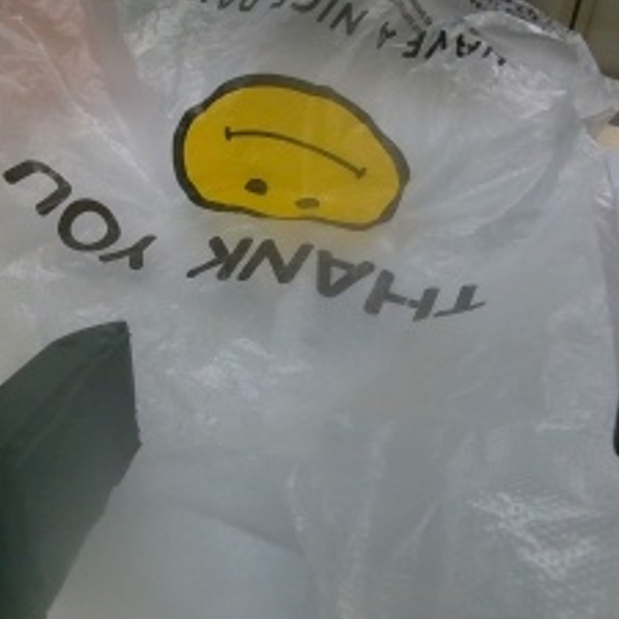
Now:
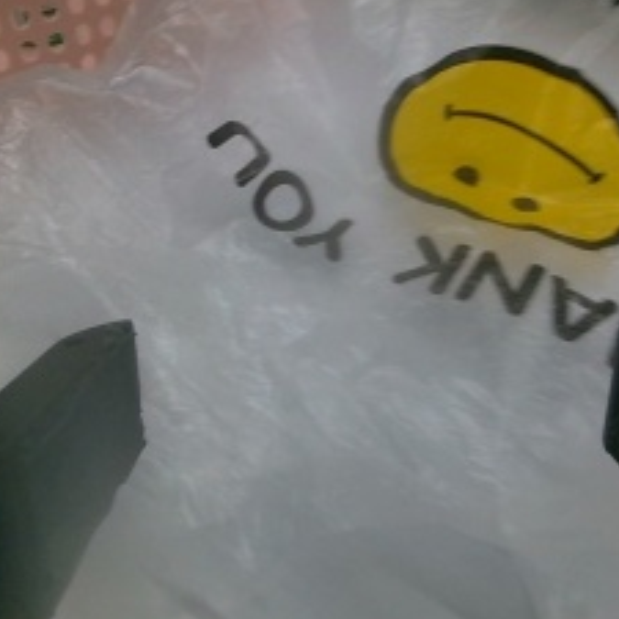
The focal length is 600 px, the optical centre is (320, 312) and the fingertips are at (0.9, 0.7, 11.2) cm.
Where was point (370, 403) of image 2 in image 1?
[156, 370]
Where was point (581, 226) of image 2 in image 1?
[354, 214]
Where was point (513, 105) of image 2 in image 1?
[281, 122]
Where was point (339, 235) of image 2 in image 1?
[143, 248]
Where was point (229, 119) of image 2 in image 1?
[27, 158]
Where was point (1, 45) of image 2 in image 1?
out of view
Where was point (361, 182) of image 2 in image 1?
[166, 205]
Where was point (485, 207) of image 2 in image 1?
[271, 209]
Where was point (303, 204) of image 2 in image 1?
[109, 227]
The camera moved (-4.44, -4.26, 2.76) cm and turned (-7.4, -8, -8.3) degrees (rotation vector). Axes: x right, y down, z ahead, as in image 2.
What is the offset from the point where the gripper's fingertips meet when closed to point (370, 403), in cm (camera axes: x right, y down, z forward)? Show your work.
In image 1: (156, 370)
Lens distortion: small
Without the rotation = (156, 370) rotated by (7.4, 8, 8.3) degrees = (242, 274)
Parallax in y = 274 − 403 = -129 px
Pixels from centre = 274 − 312 = -38 px
Depth = (focal length × move down − pixels from centre × move ahead) / parallax = (600 × (-4.26) − (-38) × 2.76) / (-129) = (-2556 − (-104.88)) / (-129) = -2451.12 / (-129) = 19.0 cm
Right of the camera = (x − centre x) × depth / focal length = (370 − 320) × 19.0 / 600 = 1.6 cm
Down from the camera = (y − centre y) × depth / focal length = (403 − 312) × 19.0 / 600 = 2.9 cm
From the fingertips = (right, down, depth) − fingertips = (1.6, 2.9, 19.0) − (0.9, 0.7, 11.2) = (0.7, 2.2, 7.8) cm
Between the fingers? no
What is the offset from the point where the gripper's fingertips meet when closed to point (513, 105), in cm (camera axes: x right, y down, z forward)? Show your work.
In image 1: (281, 122)
Lens distortion: small
Without the rotation = (281, 122) rotated by (7.4, 8, 8.3) degrees = (400, 34)
Parallax in x = 400 − 513 = -113 px
Pixels from centre = 400 − 320 = 80 px
Depth = (focal length × move right − pixels from centre × move ahead) / parallax = (600 × (-4.44) − 80 × 2.76) / (-113) = (-2664 − 220.8) / (-113) = -2884.8 / (-113) = 25.5 cm
Right of the camera = (x − centre x) × depth / focal length = (513 − 320) × 25.5 / 600 = 8.2 cm
Down from the camera = (y − centre y) × depth / focal length = (105 − 312) × 25.5 / 600 = -8.8 cm
From the fingertips = (right, down, depth) − fingertips = (8.2, -8.8, 25.5) − (0.9, 0.7, 11.2) = (7.3, -9.5, 14.3) cm
Between the fingers? no
